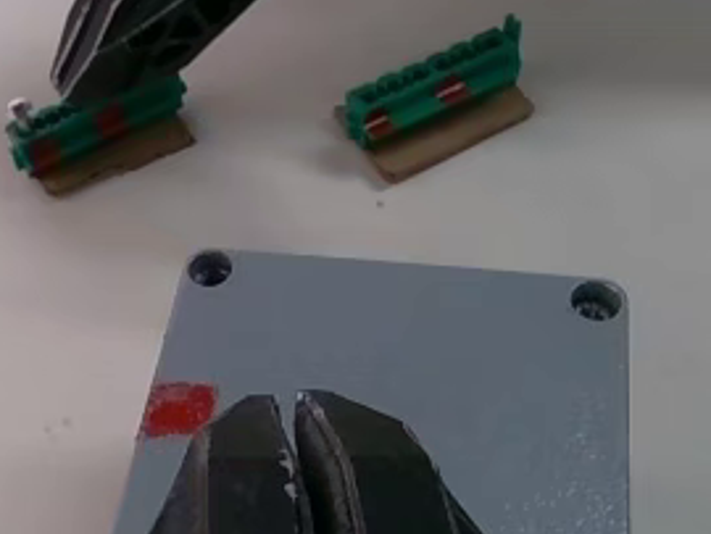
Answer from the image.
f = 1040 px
Distance of the point at (135, 103) from the lens?
The camera is 26.7 cm from the point at (135, 103).

How far from the camera would you say the point at (372, 340) is?
Roughly 16.4 cm from the viewpoint.

Give an estimate of the distance between the point at (372, 340) and the point at (135, 103).
13.0 cm or so.

how far away is the point at (391, 180) from the camera in this shot
Around 26.7 cm.

